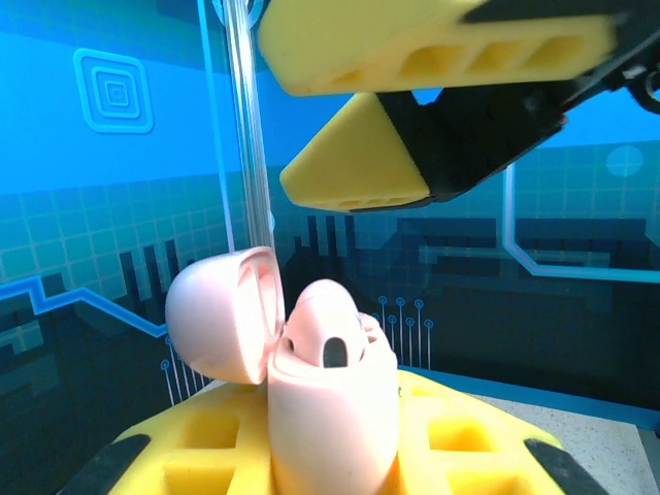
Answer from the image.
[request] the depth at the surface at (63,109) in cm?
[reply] 54.0 cm
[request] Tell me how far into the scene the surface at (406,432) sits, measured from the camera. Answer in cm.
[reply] 6.9 cm
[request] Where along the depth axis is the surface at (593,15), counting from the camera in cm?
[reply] 6.1 cm
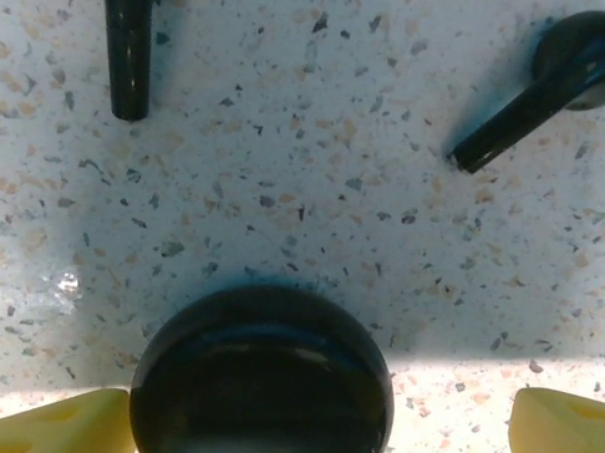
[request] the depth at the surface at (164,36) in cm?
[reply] 8.0 cm
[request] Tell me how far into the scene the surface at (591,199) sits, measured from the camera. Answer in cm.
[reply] 9.2 cm
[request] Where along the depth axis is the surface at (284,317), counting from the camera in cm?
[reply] 8.5 cm
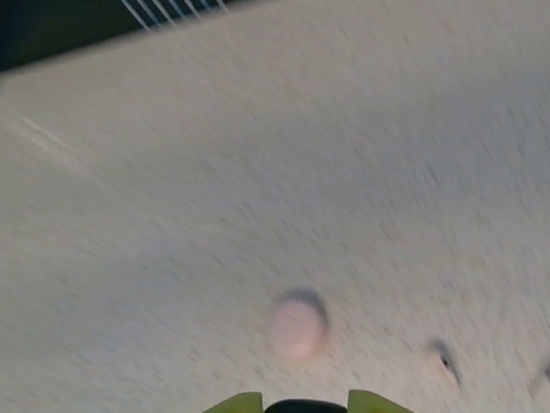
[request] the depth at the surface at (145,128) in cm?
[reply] 57.2 cm
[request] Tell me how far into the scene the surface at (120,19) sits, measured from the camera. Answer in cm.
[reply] 64.1 cm
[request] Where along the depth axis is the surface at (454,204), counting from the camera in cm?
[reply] 38.4 cm
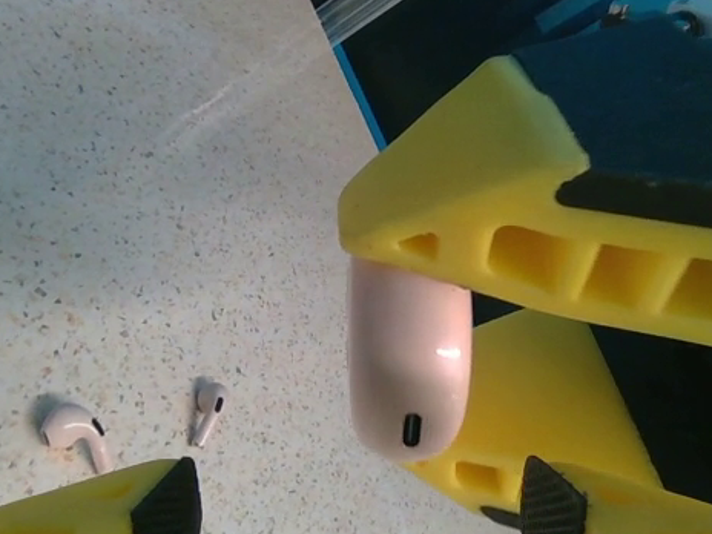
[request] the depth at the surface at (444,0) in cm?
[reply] 73.3 cm
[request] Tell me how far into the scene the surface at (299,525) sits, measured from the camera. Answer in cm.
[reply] 30.2 cm
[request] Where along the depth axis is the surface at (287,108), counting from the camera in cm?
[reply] 52.4 cm
